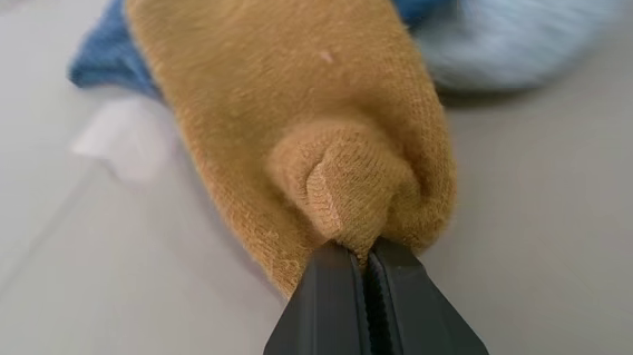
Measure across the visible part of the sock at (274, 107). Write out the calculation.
True size ≈ 6.5 cm
Opposite edges: (189, 148), (411, 43)
Size in pixels = √((411 - 189)² + (148 - 43)²) = 246 px
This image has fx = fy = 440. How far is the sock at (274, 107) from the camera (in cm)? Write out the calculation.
Depth = focal length × true size / size in pixels = 440 × 6.5 / 246 = 11.6 cm
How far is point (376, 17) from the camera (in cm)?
10.7
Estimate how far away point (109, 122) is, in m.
0.205
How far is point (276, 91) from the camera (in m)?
0.119
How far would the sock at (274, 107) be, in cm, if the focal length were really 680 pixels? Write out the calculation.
Depth = focal length × true size / size in pixels = 680 × 6.5 / 246 = 18.0 cm
